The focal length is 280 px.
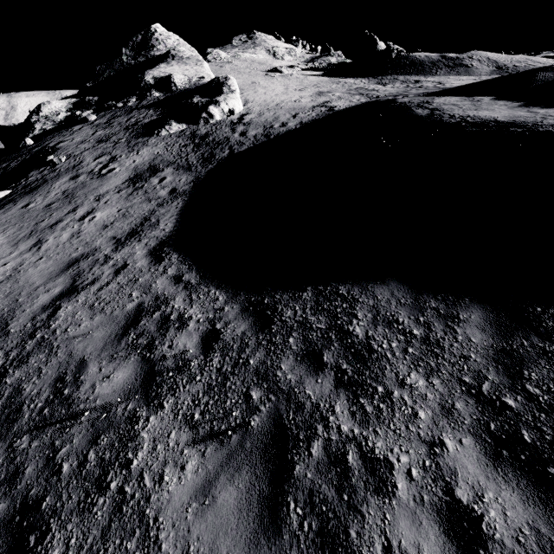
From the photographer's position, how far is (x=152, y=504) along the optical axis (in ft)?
10.7

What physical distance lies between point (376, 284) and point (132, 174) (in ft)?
47.6

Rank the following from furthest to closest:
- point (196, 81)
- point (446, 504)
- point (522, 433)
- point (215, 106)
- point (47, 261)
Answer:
point (196, 81) → point (215, 106) → point (47, 261) → point (522, 433) → point (446, 504)

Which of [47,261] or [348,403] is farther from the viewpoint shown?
[47,261]

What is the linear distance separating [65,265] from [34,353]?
11.6ft

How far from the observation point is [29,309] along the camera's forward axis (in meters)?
6.71

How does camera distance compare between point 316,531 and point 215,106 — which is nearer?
point 316,531

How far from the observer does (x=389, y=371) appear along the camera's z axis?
12.8 ft

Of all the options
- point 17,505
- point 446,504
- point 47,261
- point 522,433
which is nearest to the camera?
point 446,504

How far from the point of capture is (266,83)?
98.1ft

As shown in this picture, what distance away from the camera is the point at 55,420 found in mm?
4344

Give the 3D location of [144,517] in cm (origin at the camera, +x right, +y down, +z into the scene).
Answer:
(-153, 276, 319)

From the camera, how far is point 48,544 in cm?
319

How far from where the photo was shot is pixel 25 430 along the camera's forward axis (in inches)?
170

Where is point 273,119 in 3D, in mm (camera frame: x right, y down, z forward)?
(-206, -10720, 18797)

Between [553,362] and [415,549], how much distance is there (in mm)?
2902

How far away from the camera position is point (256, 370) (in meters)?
4.37

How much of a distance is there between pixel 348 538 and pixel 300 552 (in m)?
0.49

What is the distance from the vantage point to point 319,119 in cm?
1655

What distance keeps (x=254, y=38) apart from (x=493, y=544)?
228 ft

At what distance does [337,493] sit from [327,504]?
0.14 m

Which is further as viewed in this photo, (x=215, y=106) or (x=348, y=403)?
(x=215, y=106)

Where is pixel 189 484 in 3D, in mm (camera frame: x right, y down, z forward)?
(-1061, 2504, 3346)
